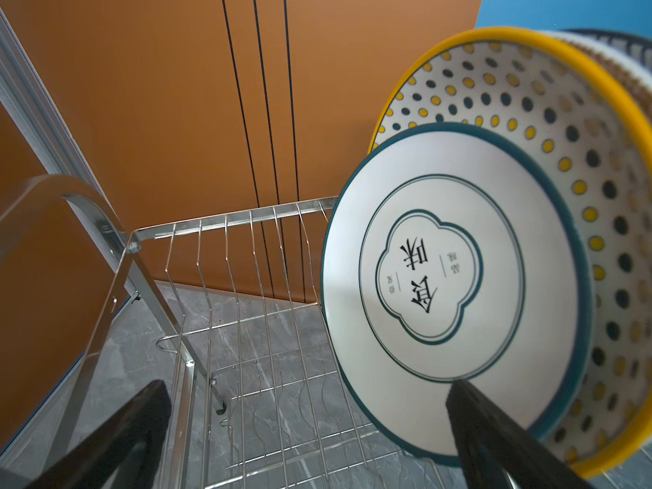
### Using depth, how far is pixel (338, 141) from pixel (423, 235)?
about 0.248 m

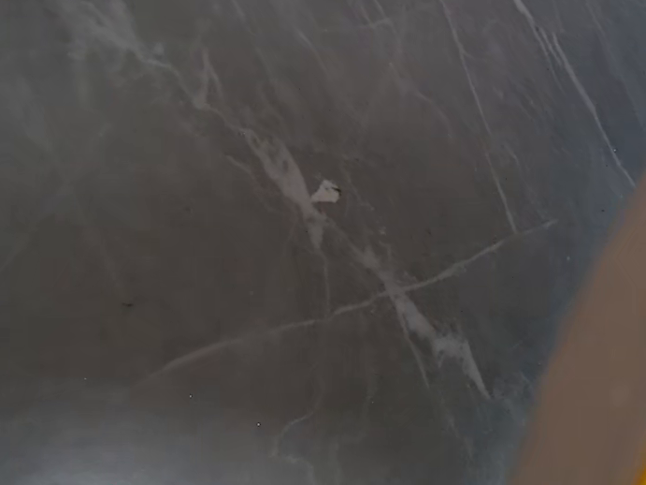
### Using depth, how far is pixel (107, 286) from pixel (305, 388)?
about 0.051 m

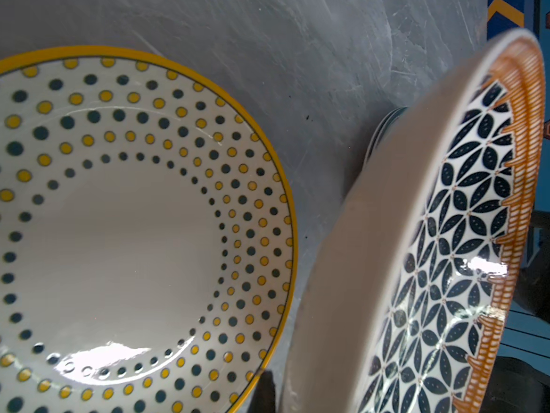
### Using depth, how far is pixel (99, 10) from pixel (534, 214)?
about 0.281 m

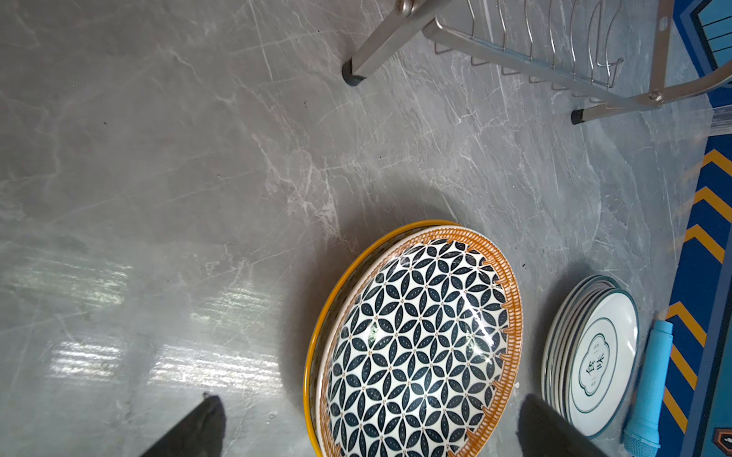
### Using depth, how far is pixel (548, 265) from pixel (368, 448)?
about 0.294 m

